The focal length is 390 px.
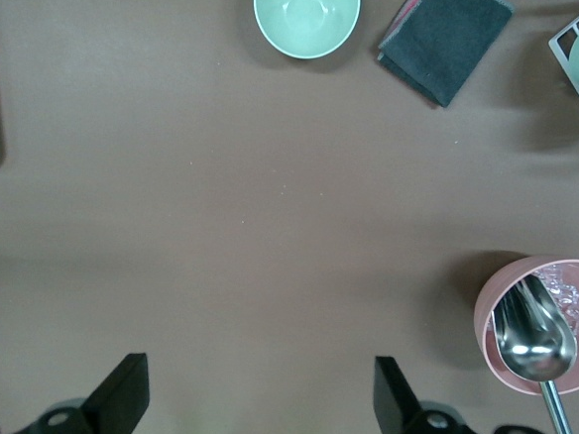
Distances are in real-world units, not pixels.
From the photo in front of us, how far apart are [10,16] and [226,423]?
2.155 ft

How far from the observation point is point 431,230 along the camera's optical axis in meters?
0.55

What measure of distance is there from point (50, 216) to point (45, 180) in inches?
2.01

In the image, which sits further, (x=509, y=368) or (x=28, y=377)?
(x=28, y=377)

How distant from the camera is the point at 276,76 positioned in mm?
501

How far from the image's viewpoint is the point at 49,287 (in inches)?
22.34

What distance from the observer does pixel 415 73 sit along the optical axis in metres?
0.48

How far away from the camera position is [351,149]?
0.52 metres

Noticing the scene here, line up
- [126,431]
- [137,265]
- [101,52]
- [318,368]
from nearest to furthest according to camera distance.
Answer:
1. [126,431]
2. [101,52]
3. [137,265]
4. [318,368]

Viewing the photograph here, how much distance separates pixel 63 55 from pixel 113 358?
44.1 centimetres

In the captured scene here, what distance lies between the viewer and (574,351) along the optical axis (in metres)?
0.49

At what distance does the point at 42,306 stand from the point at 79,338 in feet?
0.24

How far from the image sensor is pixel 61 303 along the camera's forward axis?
573 millimetres

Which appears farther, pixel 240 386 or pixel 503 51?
pixel 240 386

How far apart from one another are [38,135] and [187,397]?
450 mm

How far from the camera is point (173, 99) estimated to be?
0.51 m

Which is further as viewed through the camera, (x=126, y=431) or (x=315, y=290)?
(x=315, y=290)

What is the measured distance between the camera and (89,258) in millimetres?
557

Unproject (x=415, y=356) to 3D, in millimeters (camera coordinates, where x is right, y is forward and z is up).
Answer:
(199, 596, -219)

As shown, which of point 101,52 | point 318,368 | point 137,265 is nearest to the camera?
point 101,52

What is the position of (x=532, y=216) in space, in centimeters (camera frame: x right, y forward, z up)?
(34.9, 54.6, 0.1)

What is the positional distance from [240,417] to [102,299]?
0.955ft

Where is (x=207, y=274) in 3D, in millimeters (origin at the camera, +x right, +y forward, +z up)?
(-120, 563, -85)
